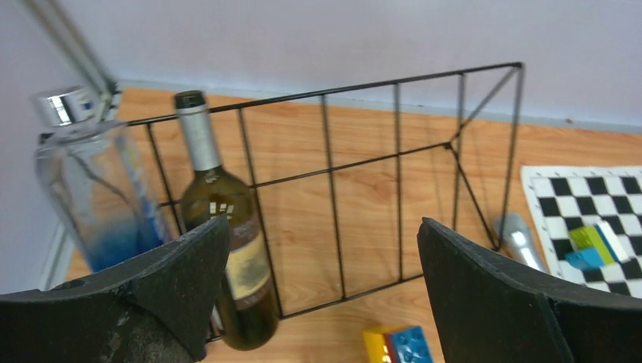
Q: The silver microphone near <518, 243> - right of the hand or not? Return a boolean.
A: True
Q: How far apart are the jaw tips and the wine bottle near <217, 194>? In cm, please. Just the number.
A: 19.0
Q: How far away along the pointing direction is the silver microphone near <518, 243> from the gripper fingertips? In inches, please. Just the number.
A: 6.2
